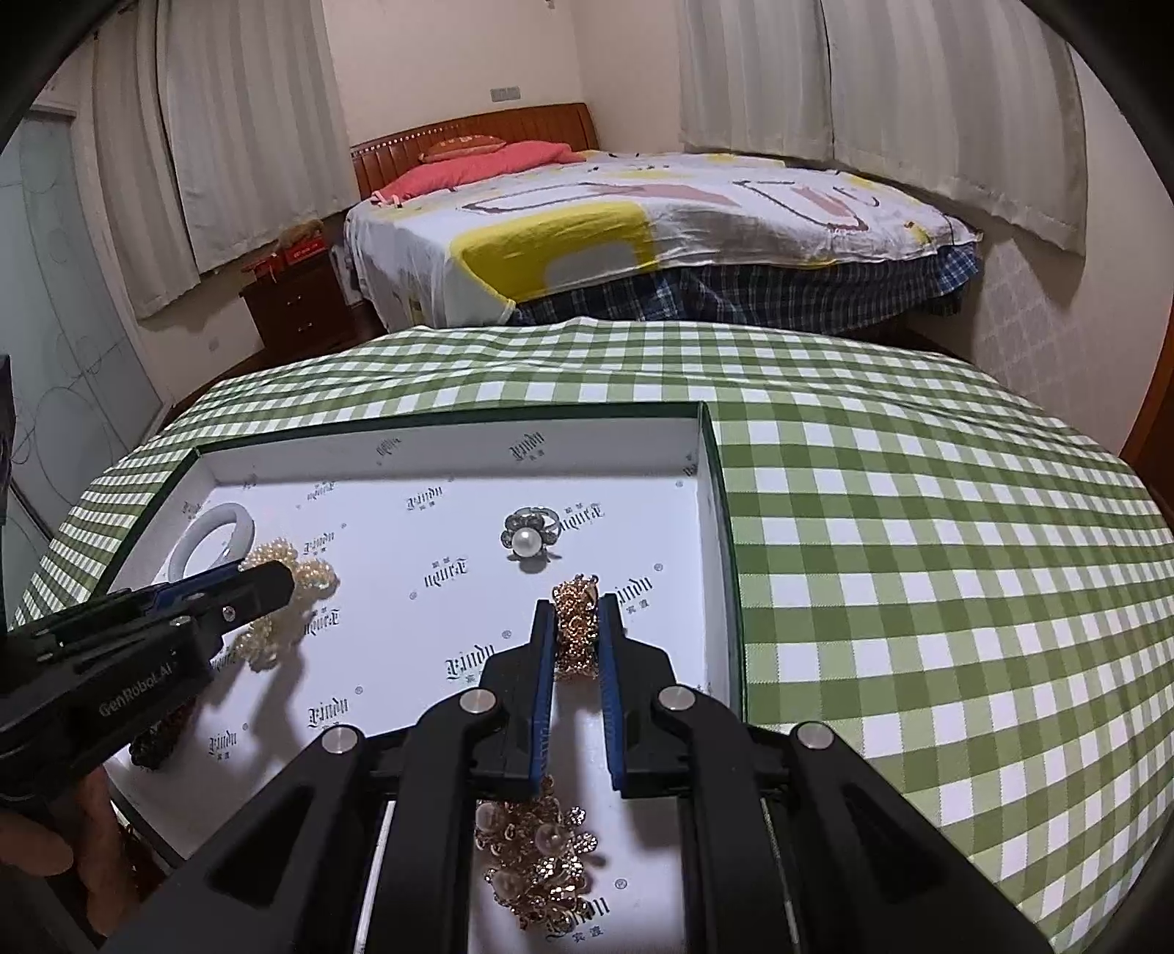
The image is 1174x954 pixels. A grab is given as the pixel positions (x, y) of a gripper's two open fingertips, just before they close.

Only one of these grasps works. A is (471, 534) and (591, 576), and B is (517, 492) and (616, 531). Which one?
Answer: A

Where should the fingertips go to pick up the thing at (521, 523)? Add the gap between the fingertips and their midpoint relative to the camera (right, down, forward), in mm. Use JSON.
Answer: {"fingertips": [[490, 519], [589, 567]], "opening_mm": 50, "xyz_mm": [-14, 15, 174]}

